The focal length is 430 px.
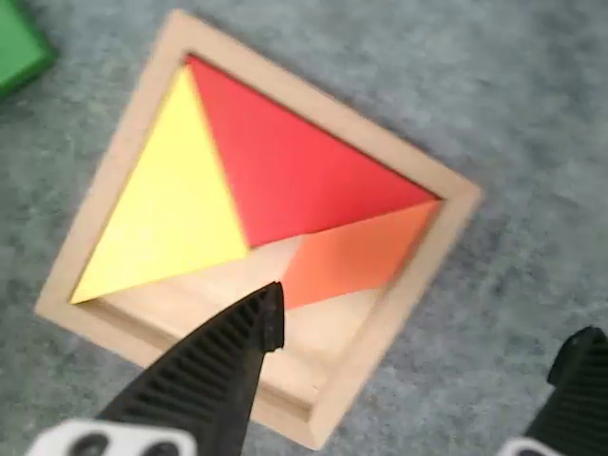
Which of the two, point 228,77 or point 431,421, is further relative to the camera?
point 431,421

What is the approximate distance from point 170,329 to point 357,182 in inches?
3.68

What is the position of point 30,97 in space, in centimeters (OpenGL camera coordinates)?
(-10.3, 4.8, -15.6)

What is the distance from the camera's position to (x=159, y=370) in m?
0.088

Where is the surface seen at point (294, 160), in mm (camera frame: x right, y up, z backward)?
(-7, 25, -154)

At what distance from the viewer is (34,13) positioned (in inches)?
6.00

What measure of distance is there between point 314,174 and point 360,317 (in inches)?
2.40

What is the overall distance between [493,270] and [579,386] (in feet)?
0.278

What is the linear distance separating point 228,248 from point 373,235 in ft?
0.179

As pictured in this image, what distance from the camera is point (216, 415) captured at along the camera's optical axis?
82mm

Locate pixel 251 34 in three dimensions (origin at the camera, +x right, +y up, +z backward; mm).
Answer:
(-22, 69, -154)

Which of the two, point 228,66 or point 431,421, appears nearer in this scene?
point 228,66

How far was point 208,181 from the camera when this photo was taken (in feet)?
0.510

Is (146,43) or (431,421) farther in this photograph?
(431,421)

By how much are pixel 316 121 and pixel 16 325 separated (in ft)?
0.468

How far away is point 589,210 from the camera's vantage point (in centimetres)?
16.7

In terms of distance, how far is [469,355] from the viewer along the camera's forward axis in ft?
0.577

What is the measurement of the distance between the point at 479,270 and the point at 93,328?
150mm

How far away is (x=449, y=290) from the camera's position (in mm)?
171

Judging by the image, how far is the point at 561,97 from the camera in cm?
15.9

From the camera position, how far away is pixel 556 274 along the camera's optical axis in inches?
6.72
